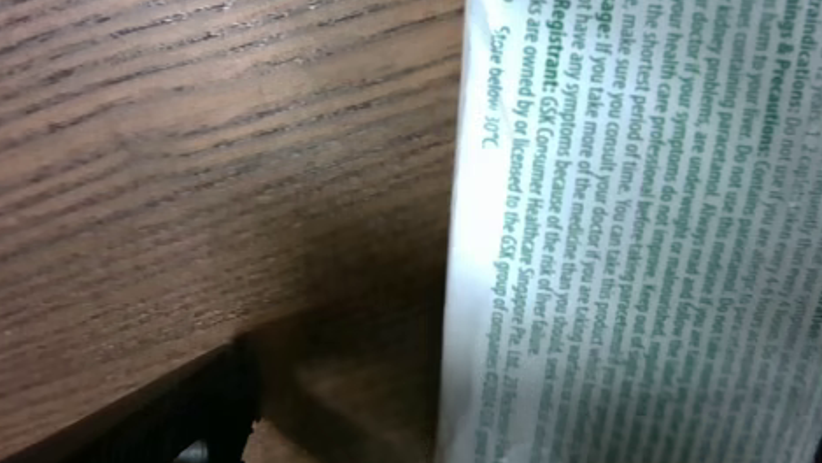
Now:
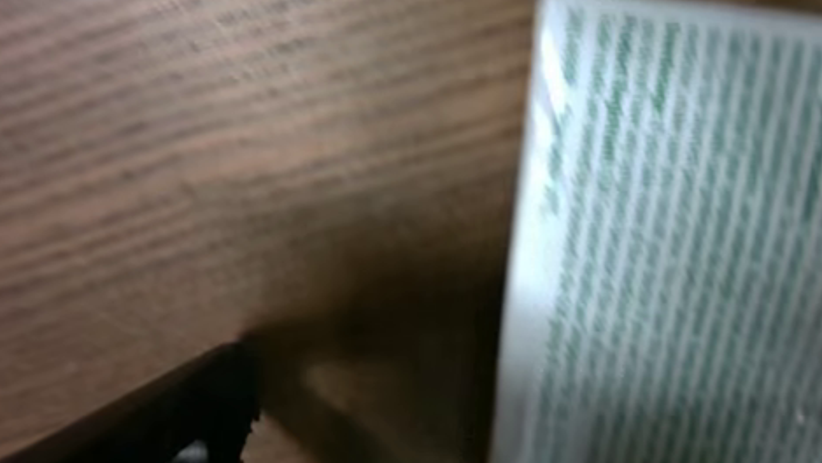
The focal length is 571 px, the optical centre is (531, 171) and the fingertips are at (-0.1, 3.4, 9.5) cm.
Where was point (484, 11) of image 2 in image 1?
out of view
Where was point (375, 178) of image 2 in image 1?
[323, 126]
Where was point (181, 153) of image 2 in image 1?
[111, 102]
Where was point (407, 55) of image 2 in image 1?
out of view
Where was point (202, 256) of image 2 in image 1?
[142, 214]
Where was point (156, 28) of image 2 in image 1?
out of view
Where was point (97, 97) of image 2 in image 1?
[15, 41]
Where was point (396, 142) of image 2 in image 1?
[343, 88]
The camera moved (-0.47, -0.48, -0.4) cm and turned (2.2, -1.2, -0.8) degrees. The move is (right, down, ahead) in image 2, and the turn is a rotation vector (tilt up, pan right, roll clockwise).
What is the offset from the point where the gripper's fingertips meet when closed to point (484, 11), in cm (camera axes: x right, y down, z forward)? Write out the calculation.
Match in image 1: out of view, so can't triangulate
Estimated depth ≈ 8.1 cm
Right of the camera = (x − centre x) × depth ÷ focal length = (484 − 531) × 8.1 ÷ 571 = -0.7 cm
Down from the camera = (y − centre y) × depth ÷ focal length = (11 − 171) × 8.1 ÷ 571 = -2.3 cm
Offset = (right, down, depth) − fingertips = (-0.7, -2.3, 8.1) − (-0.1, 3.4, 9.5) = (-0.6, -5.7, -1.4) cm
Would closing now pinch that exact spot? no
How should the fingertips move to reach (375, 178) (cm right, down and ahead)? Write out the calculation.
Match in image 1: (323, 126)
Lens distortion: small
Without the rotation = (323, 126) rotated by (-2.2, 1.2, 0.8) degrees = (337, 145)
Shift in x = 337 − 375 = -38 px
Pixels from centre = 337 − 531 = -194 px
Depth = (focal length × move right − pixels from centre × move ahead) ÷ shift = (571 × (-0.47) − (-194) × (-0.4)) ÷ (-38) = (-268.37 − 77.6) ÷ (-38) = -345.97 ÷ (-38) = 9.1 cm
Right of the camera = (x − centre x) × depth ÷ focal length = (375 − 531) × 9.1 ÷ 571 = -2.5 cm
Down from the camera = (y − centre y) × depth ÷ focal length = (178 − 171) × 9.1 ÷ 571 = 0.1 cm
Offset = (right, down, depth) − fingertips = (-2.5, 0.1, 9.1) − (-0.1, 3.4, 9.5) = (-2.4, -3.3, -0.4) cm
Would closing now pinch that exact spot? no
